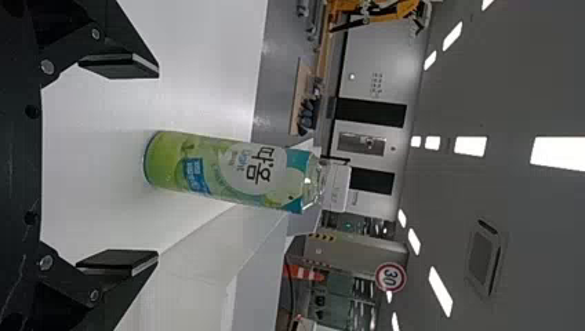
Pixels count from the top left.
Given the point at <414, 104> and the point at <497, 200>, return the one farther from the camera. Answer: The point at <414, 104>.
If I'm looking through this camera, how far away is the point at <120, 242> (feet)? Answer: Approximately 0.9 ft.
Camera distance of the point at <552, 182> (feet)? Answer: Approximately 8.7 ft.
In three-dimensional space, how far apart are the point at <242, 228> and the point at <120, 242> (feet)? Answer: Approximately 0.5 ft.
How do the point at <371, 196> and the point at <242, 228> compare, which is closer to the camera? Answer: The point at <242, 228>.
